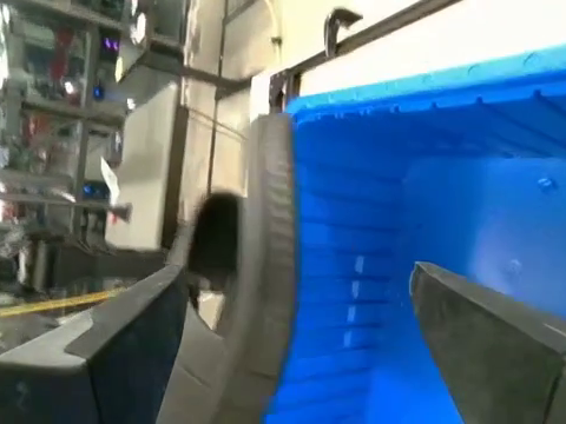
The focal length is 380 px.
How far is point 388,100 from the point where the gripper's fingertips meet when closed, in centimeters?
23.6

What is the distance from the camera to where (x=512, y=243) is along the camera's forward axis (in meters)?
0.400

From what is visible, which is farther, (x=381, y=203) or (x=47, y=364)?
(x=381, y=203)

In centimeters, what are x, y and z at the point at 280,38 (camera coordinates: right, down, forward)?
(-2.1, -111.6, 246.4)

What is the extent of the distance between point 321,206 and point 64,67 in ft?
10.983

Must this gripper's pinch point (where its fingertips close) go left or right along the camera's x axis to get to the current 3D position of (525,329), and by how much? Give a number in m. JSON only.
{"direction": "right", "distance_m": 0.037}

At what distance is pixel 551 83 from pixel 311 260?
0.971ft

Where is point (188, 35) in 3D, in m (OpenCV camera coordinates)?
(-0.820, -1.519, 3.270)

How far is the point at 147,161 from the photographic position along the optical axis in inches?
40.67

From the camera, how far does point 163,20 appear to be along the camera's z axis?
315.6cm

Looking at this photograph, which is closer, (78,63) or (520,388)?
(520,388)

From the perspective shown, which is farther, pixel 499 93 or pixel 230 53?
pixel 230 53

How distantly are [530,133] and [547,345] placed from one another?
0.975ft

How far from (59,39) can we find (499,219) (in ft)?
11.614

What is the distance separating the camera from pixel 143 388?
7.7 cm

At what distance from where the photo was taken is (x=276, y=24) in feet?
8.339

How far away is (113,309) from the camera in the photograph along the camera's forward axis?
76mm

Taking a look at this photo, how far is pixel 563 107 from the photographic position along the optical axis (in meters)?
0.236

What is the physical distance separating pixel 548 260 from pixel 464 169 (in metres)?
0.130

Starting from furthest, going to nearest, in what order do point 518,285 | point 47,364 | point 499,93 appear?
point 518,285 → point 499,93 → point 47,364

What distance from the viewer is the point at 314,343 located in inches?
18.78

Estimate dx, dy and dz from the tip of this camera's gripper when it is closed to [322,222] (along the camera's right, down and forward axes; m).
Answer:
(0.040, -0.007, 0.343)

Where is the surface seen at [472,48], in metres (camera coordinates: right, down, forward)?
(0.221, -0.192, 0.457)

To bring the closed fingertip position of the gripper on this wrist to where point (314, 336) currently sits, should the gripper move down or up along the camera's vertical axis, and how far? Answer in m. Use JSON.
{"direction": "down", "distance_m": 0.135}

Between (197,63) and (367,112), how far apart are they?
3224mm

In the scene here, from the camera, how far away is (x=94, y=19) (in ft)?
9.644

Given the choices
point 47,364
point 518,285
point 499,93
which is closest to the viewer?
point 47,364
